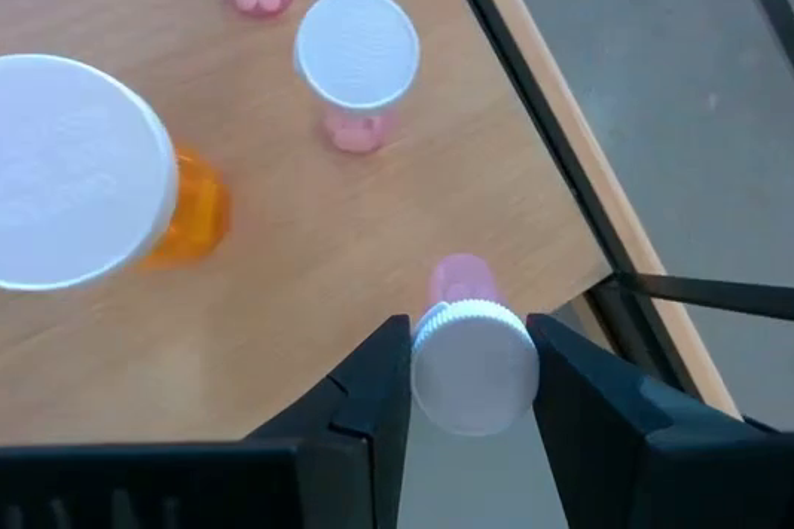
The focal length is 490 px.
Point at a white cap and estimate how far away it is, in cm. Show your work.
Location: (69, 156)
Edges: (69, 60), (69, 286)
Apparent span = 286 - 60 = 226 px
True span: about 4.3 cm
Distance from the camera = focal length * true span / apparent span = 490 * 4.3 / 226 = 9.3 cm
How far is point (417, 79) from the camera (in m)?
0.167
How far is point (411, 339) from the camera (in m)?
0.094
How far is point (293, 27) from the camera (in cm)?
16.1
